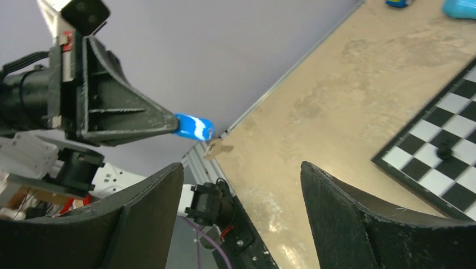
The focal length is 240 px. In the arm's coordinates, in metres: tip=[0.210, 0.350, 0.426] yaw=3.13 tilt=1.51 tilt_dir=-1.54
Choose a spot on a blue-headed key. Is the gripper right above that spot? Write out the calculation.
Blue-headed key: at (195, 129)
Spot straight below the gripper: below the image
Error right in the image ~ -0.062 m
Error up in the image ~ 0.081 m
Image right, in the arm's axes = (cos(yaw), sin(yaw)) = (cos(3.13), sin(3.13)) = (-1.000, 0.012)
Image up, in the arm's axes = (-sin(yaw), cos(yaw)) = (-0.012, -1.000)
Move = error right * image right + error up * image up = -0.062 * (-1.000, 0.012) + 0.081 * (-0.012, -1.000) = (0.061, -0.082) m
Goal = tip + move = (0.210, 0.350) + (0.061, -0.082) = (0.271, 0.268) m
Distance to move = sqrt(0.061**2 + (-0.082)**2) = 0.102 m
Lined up (within 0.02 m)? 0.102 >= 0.02, so no
